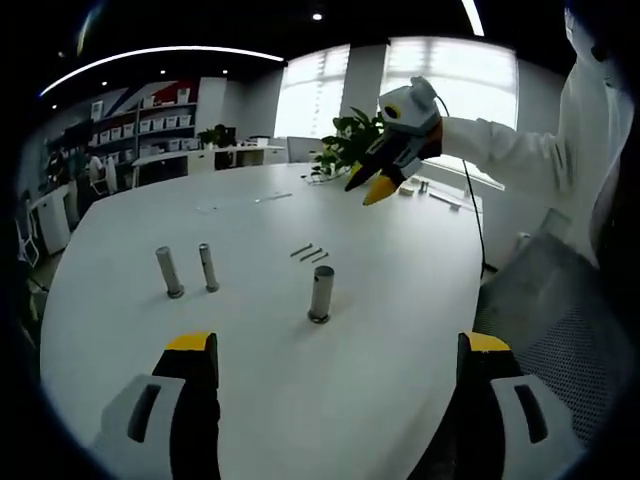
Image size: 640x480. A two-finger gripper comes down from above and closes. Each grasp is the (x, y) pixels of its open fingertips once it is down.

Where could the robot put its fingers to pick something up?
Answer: [[154, 276], [182, 266]]

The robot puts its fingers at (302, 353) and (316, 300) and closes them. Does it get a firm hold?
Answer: No

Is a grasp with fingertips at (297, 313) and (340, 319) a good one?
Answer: No

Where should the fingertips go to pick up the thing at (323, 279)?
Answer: [[302, 292], [340, 297]]

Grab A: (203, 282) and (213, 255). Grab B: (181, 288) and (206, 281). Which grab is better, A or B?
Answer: A

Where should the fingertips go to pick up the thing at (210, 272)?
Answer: [[186, 269], [231, 264]]

